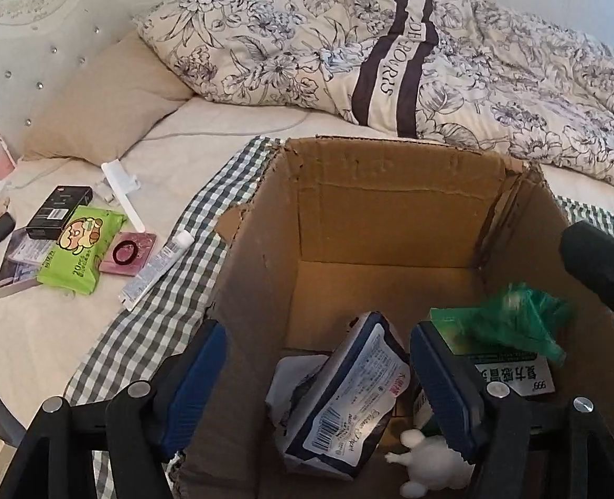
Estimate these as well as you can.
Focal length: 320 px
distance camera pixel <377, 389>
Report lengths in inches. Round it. 8 in or so.
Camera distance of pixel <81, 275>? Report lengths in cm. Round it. It's roughly 33 cm from the lens.
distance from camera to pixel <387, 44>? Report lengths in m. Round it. Around 0.62 m.
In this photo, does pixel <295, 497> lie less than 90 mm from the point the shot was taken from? No.
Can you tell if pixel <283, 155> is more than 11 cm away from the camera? Yes.
